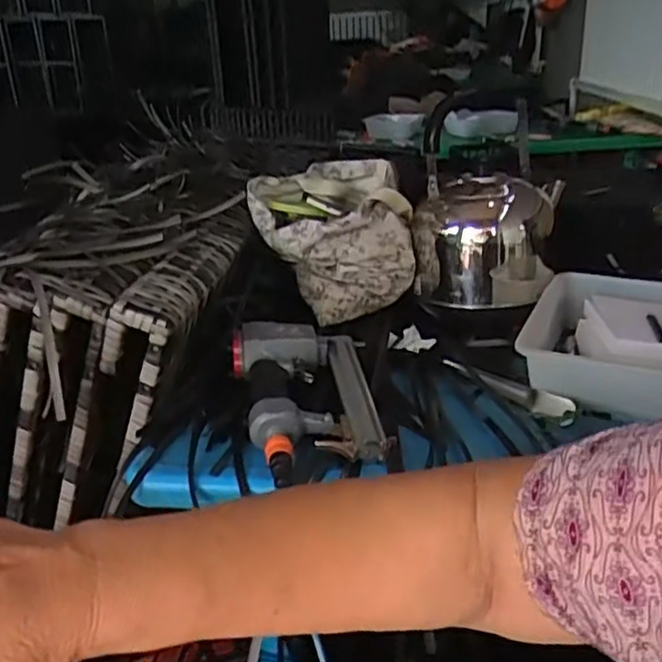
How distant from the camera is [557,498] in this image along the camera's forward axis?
1.019 ft

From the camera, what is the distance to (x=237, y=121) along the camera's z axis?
2.808m

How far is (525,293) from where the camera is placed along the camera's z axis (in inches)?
36.72

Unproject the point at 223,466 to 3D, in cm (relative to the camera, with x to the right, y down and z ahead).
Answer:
(-10.9, 13.7, 68.8)

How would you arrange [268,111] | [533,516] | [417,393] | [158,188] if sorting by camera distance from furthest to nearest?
[268,111], [158,188], [417,393], [533,516]

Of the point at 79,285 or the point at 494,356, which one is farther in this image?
the point at 494,356

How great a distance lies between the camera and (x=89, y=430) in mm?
767

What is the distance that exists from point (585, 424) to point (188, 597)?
54.0 cm

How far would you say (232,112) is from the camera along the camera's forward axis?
276.8cm

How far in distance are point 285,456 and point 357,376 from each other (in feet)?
0.525

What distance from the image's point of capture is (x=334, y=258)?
93.1 cm

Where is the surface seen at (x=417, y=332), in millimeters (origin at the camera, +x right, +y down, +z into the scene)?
(112, 2, 881)

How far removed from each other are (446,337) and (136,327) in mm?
399

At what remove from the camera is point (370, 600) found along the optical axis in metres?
0.337

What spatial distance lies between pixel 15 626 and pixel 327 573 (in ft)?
0.450

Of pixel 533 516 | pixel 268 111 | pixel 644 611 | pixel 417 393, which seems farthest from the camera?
pixel 268 111

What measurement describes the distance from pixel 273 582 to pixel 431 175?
720mm

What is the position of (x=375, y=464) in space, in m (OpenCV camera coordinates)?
(0.044, 0.133, 0.682)

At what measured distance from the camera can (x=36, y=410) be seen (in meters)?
0.796

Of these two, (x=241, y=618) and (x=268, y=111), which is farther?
(x=268, y=111)

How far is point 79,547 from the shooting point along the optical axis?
0.288 m

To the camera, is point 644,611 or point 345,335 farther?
point 345,335

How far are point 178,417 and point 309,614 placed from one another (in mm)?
489
